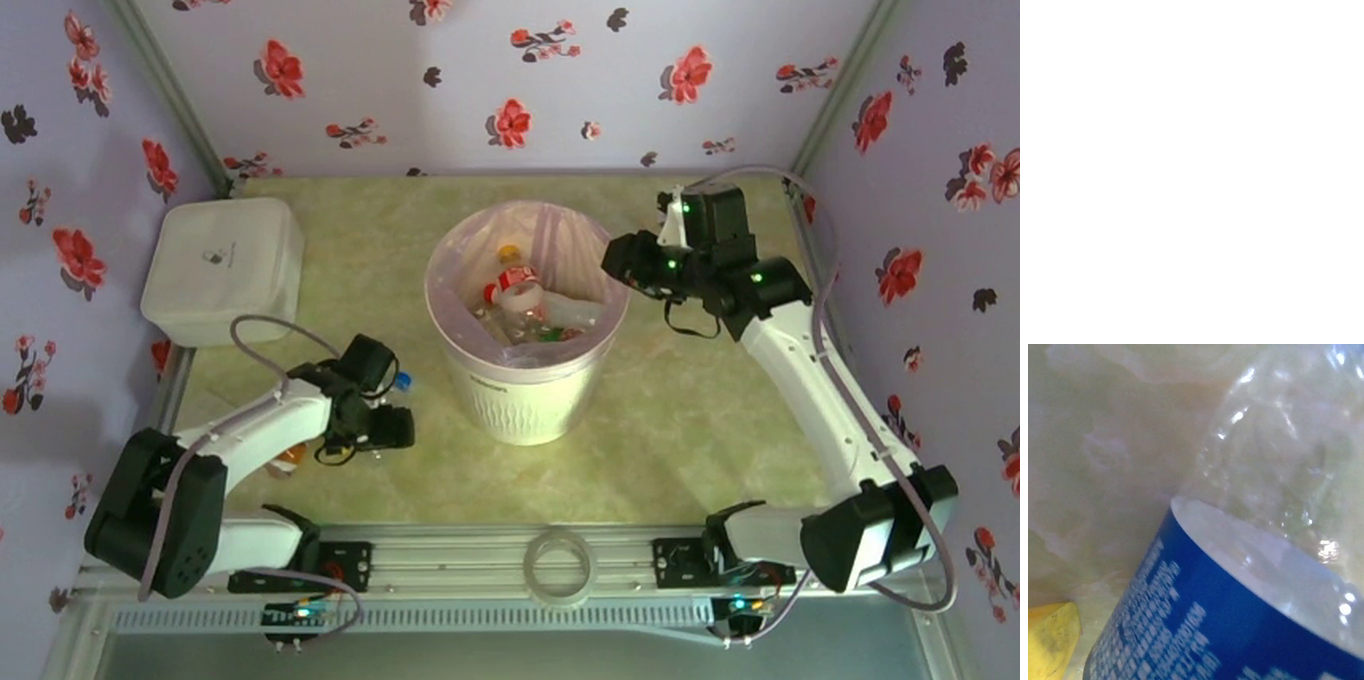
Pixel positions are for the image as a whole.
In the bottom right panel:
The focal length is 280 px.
Left/right offset of the blue-labelled bottle at pixel [1248, 624] with respect to the end effector? No need to be exact. Tell me briefly.
From here, 0.01 m to the right.
From this vantage point, how far off is the blue-labelled bottle at pixel [1248, 624]? No need to be exact. Tell me briefly.
I'd say 0.05 m.
